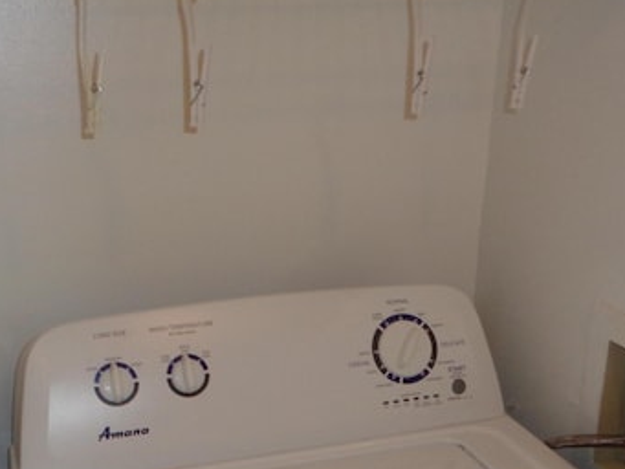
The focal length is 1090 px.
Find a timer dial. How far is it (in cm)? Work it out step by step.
Location: (404, 349)
Opposite edges: (396, 314), (411, 383)
Size in the image = sqrt((411 - 396)^2 + (383 - 314)^2) = 71 px
Real size ≈ 9.7 cm
Depth = focal length * real size / size in the image = 1090 * 9.7 / 71 = 148.9 cm
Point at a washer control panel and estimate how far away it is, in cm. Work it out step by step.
Location: (246, 381)
Opposite edges: (19, 411), (484, 349)
Size in the image = sqrt((484 - 19)^2 + (411 - 349)^2) = 469 px
Real size ≈ 61.6 cm
Depth = focal length * real size / size in the image = 1090 * 61.6 / 469 = 143.2 cm
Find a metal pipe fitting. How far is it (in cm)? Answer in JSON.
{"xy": [602, 440], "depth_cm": 139.5}
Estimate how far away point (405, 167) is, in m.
1.63
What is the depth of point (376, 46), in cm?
154.4
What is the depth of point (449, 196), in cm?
167.0
